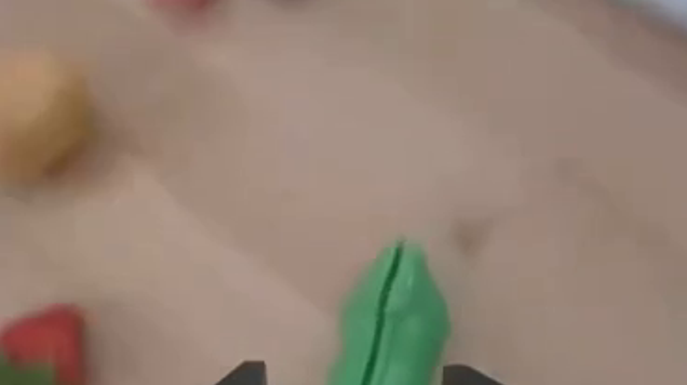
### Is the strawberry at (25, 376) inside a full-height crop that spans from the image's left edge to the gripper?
yes

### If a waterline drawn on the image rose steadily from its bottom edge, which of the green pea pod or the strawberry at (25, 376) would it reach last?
the green pea pod

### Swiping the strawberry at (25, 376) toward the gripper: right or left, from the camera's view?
right

